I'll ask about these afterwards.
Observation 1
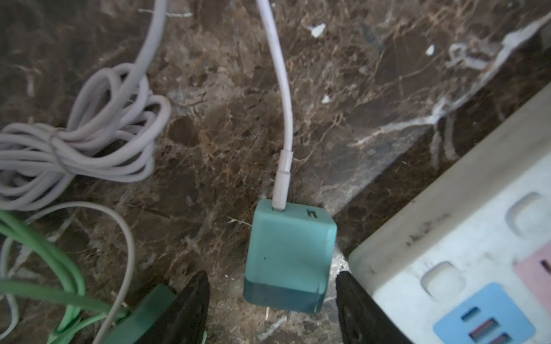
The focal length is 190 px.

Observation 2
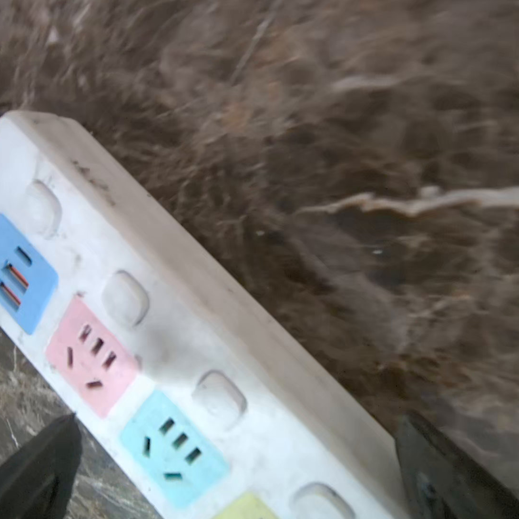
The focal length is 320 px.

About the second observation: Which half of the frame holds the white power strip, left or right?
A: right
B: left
B
